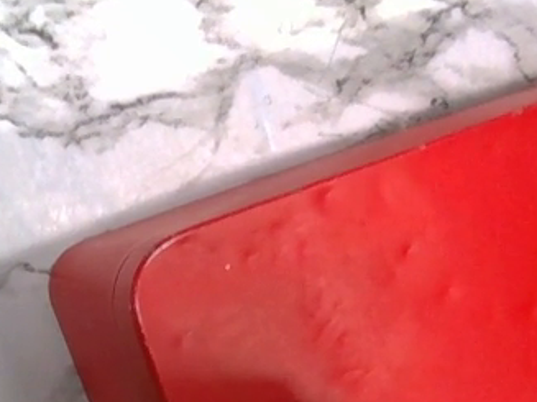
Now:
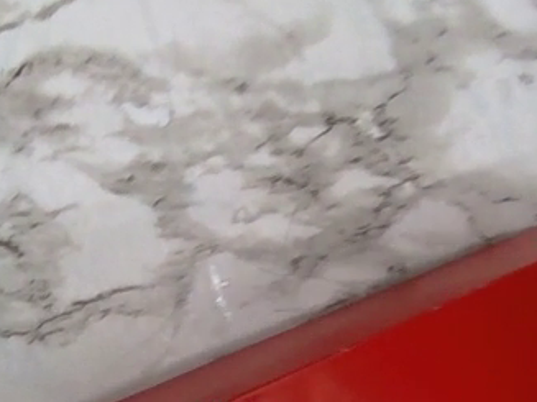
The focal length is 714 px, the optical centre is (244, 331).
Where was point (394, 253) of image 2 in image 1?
[438, 84]
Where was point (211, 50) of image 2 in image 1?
out of view
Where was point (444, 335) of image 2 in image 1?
[514, 146]
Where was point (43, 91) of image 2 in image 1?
out of view
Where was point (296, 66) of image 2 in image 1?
out of view
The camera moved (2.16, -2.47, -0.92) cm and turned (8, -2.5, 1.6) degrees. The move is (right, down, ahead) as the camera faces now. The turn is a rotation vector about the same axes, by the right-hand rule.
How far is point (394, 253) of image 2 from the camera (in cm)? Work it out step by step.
Same point in image 1: (438, 84)
Lens distortion: small
Without the rotation = (438, 84) rotated by (-8, 2.5, -1.6) degrees = (458, 183)
Shift in y = 183 - 253 = -70 px
Pixels from centre = 183 - 331 = -148 px
Depth = (focal length · move down - pixels from centre · move ahead) / shift = (714 · (-2.47) - (-148) · (-0.92)) / (-70) = (-1763.58 - 136.16) / (-70) = -1899.74 / (-70) = 27.1 cm
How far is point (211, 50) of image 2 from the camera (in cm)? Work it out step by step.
Same point in image 1: out of view, so can't triangulate
Estimated depth ≈ 23.7 cm
